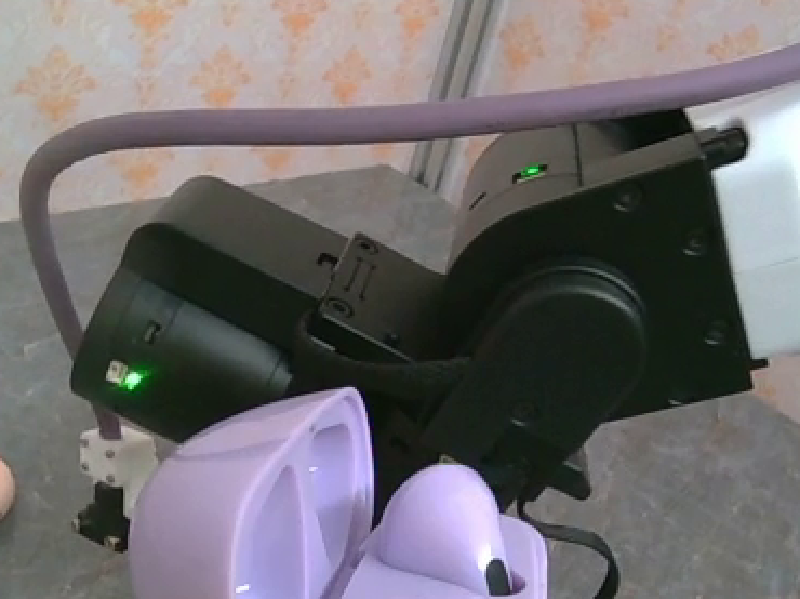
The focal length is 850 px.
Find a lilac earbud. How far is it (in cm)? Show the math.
Location: (440, 530)
Opposite edges: (390, 505), (502, 539)
Size in the image = √((502 - 390)² + (539 - 505)²) = 117 px
Physical size ≈ 1.2 cm
Depth = focal length × physical size / size in the image = 850 × 1.2 / 117 = 8.7 cm
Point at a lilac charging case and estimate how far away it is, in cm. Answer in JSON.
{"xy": [267, 593], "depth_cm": 7.6}
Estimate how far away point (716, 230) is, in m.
0.172
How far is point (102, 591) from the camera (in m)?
0.395
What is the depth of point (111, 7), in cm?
60.7
